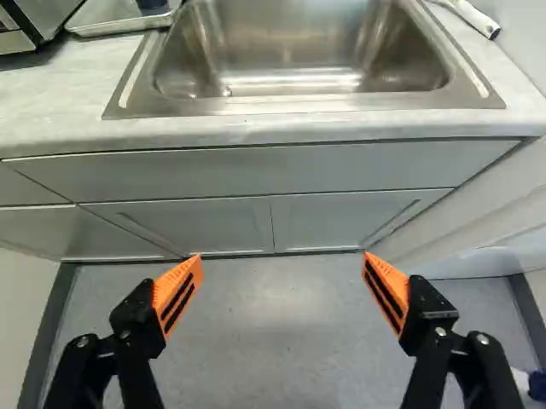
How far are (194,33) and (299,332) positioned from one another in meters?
1.157

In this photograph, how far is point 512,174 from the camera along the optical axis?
1.321ft

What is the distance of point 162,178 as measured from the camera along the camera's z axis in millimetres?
405

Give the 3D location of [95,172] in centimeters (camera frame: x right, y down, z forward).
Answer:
(-34.1, -7.3, 37.2)

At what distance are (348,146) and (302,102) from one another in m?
0.105

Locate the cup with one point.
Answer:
(153,4)

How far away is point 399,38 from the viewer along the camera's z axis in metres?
0.489

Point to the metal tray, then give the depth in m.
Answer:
(115, 30), 0.407 m

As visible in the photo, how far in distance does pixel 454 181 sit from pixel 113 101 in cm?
70.3

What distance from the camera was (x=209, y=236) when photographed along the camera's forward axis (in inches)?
30.29

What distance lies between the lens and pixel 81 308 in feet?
3.138

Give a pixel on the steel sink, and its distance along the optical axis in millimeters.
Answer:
(281,80), 670 millimeters

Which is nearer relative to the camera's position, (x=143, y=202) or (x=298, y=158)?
(x=298, y=158)

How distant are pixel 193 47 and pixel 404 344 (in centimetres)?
70.8

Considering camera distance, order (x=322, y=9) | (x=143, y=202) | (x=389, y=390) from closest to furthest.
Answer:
(x=143, y=202), (x=322, y=9), (x=389, y=390)

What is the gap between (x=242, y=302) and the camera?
3.257ft

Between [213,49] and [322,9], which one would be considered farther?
[213,49]

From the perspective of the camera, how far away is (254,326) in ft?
3.112

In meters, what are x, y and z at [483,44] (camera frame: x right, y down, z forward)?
(0.417, -0.345, 0.396)

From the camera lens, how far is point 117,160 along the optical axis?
34.7cm
